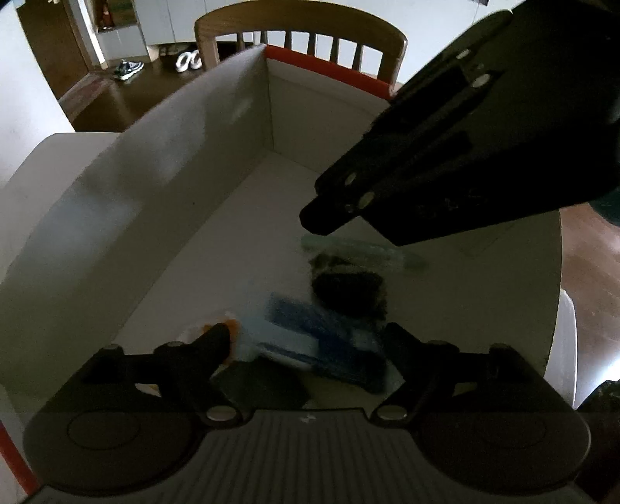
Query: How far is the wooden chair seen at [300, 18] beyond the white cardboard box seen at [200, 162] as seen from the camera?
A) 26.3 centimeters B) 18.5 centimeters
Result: A
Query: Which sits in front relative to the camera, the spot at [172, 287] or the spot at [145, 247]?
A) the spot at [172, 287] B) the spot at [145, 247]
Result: B
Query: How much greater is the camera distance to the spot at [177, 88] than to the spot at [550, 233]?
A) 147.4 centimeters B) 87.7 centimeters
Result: A
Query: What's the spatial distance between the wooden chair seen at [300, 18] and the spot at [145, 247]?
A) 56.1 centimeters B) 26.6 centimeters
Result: A
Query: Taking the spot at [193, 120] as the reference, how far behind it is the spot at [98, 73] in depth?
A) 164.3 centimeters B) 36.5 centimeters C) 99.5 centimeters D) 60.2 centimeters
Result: A
